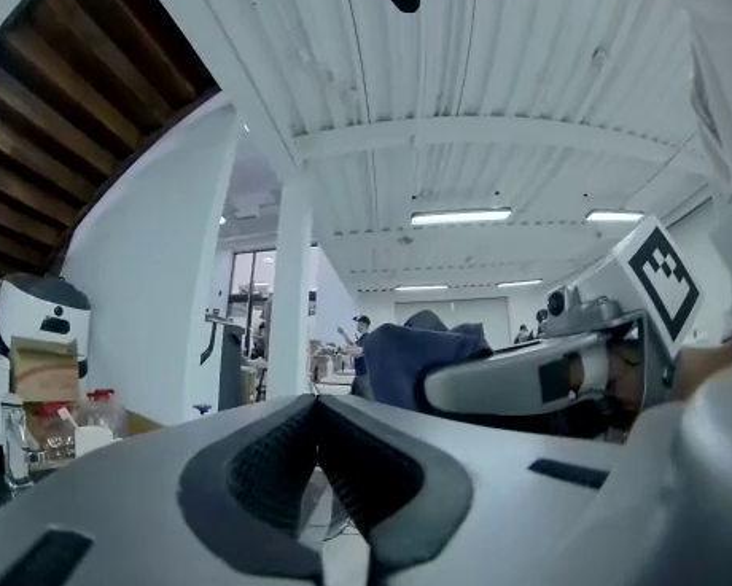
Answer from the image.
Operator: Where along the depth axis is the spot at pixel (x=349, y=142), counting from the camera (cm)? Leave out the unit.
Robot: 174.1
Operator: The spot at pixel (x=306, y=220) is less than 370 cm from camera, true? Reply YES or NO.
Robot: YES
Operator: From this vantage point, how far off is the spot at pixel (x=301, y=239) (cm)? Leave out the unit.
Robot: 187.1
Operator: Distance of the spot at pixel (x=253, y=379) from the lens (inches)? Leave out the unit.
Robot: 71.0
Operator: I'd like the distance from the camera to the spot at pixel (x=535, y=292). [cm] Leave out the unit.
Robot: 460.5
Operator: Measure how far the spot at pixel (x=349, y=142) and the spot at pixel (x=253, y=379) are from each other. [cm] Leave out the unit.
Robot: 211.5
